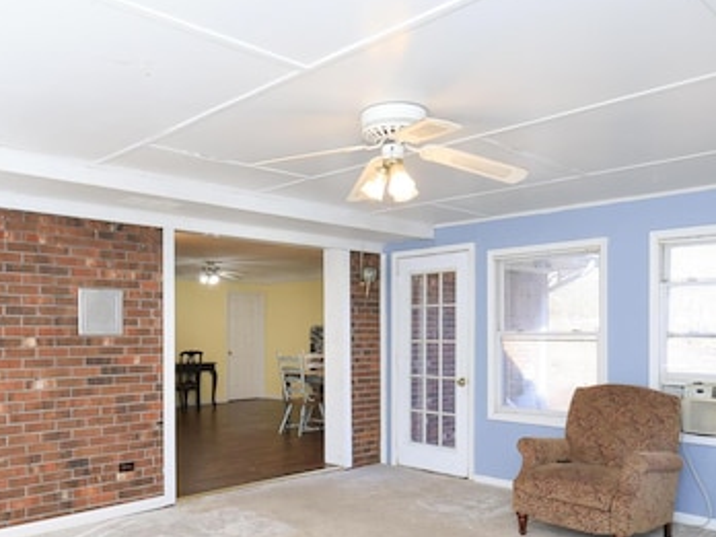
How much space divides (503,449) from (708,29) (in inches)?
149

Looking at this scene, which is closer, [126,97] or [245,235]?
[126,97]

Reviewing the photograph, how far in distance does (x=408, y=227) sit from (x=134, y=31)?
12.6 feet

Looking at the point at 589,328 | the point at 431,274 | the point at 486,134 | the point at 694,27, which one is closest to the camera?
the point at 694,27

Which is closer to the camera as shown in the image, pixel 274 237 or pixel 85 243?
pixel 85 243

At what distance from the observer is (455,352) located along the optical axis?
580 cm

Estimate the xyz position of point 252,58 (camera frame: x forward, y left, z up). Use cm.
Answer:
(233, 37, 70)

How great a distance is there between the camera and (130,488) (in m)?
4.31

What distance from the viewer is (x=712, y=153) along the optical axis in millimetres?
3827

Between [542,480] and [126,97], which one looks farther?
[542,480]

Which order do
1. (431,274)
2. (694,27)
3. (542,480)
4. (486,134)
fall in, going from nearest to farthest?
(694,27)
(486,134)
(542,480)
(431,274)

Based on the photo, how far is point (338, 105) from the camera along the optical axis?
2.82m

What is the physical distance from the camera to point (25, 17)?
77.2 inches

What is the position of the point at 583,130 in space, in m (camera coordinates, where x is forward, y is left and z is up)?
(3.36, -1.01, 0.61)

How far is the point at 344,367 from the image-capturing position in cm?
604

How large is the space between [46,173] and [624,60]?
8.99 ft

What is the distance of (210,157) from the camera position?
357 cm

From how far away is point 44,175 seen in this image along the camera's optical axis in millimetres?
3484

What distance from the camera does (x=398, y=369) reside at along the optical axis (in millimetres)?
6214

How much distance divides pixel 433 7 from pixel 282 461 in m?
4.93

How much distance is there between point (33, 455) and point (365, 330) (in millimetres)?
3176

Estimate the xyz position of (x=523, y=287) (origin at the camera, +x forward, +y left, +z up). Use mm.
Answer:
(5562, -1282, -174)

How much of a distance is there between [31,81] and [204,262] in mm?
6845
